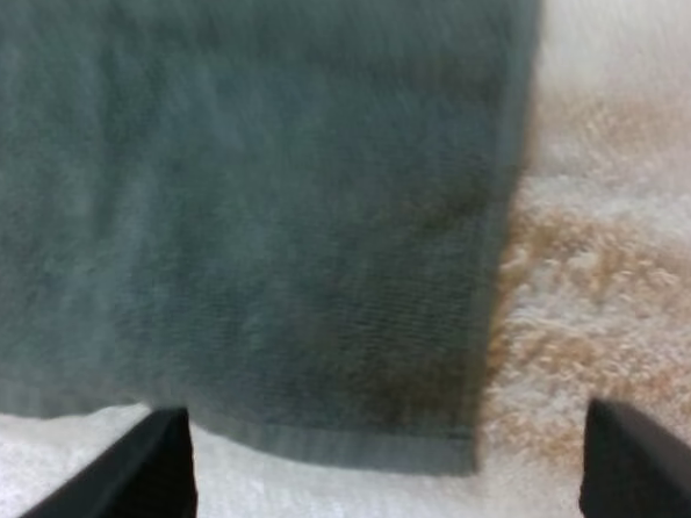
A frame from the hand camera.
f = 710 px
Q: Tell me whether the surface at (x=135, y=439) is closer to the camera than the surface at (x=482, y=332).
A: Yes.
Q: From the camera, how far is the mat at (x=570, y=293)?
A: 24.2 centimeters.
Q: The surface at (x=570, y=22) — depth?
A: 24.1 centimeters.
